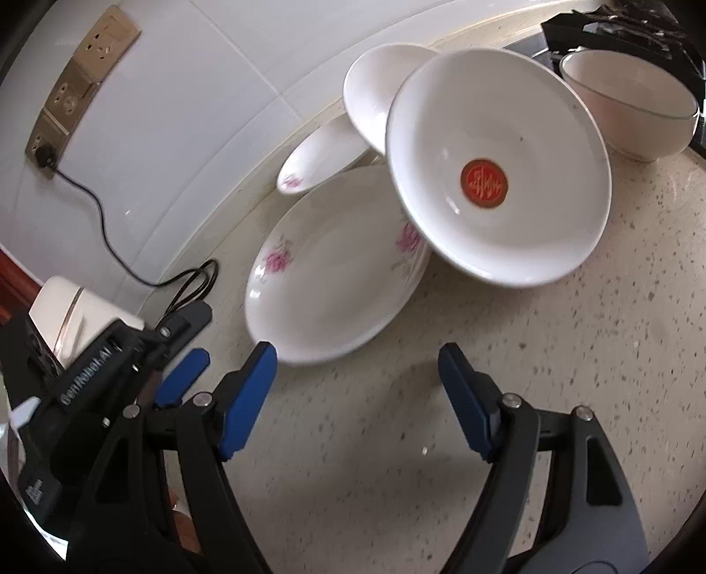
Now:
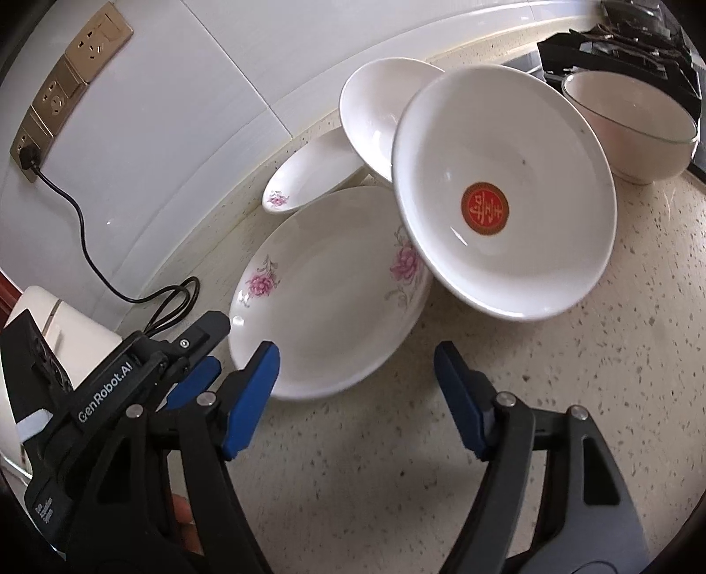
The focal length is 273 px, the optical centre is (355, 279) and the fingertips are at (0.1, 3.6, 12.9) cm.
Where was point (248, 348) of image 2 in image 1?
[264, 321]
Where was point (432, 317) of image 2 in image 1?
[434, 287]
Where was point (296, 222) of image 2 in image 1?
[308, 202]
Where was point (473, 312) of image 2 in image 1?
[472, 281]
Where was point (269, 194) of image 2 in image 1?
[284, 177]
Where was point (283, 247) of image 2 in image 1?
[297, 226]
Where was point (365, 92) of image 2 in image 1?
[369, 77]
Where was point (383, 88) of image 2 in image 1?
[387, 73]
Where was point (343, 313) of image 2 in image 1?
[351, 284]
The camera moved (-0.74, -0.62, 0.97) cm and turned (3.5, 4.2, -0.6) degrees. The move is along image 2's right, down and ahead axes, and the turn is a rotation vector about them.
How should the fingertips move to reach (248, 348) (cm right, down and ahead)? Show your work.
Match in image 1: (264, 321)
Lens distortion: small
With the camera's turn undone = (264, 321) rotated by (-3.5, -4.2, 0.6) degrees = (239, 339)
Parallax in x = 239 − 248 = -9 px, too small to triangulate
Depth ≈ 17.9 cm
Right of the camera ≈ -7.6 cm
Down from the camera ≈ 4.9 cm
From the fingertips = (right, down, depth) − fingertips = (-7.6, 4.9, 17.9) − (0.1, 3.6, 12.9) = (-7.7, 1.3, 5.0) cm
Is that point where the fingertips would close? no
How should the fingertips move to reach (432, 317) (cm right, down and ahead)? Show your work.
Match in image 1: (434, 287)
Lens distortion: small
With the camera's turn undone = (434, 287) rotated by (-3.5, -4.2, 0.6) degrees = (413, 304)
Parallax in x = 413 − 432 = -19 px
Pixels from centre = 413 − 355 = 58 px
Depth = (focal length × move right − pixels from centre × move ahead) / parallax = (273 × (-0.74) − 58 × 0.97) / (-19) = (-202.02 − 56.26) / (-19) = -258.28 / (-19) = 13.6 cm
Right of the camera ≈ 4.0 cm
Down from the camera ≈ 2.0 cm
From the fingertips = (right, down, depth) − fingertips = (4.0, 2.0, 13.6) − (0.1, 3.6, 12.9) = (3.9, -1.6, 0.7) cm
Is that point where the fingertips would close? maybe
